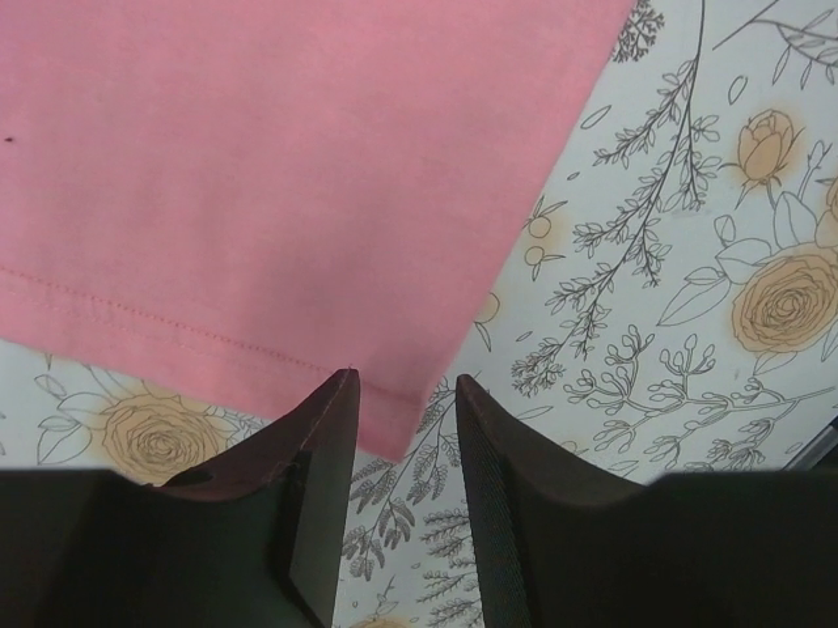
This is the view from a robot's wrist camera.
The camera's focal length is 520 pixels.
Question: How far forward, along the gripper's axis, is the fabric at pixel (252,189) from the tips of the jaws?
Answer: Moving straight along its axis, the tool tip reaches the level of the fabric at pixel (252,189) after 3.7 cm.

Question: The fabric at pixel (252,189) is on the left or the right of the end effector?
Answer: Aligning the TCP with the fabric at pixel (252,189) requires a shift to the left.

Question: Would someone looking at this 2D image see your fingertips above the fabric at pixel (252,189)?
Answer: No.

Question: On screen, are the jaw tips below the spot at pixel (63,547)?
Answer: No.

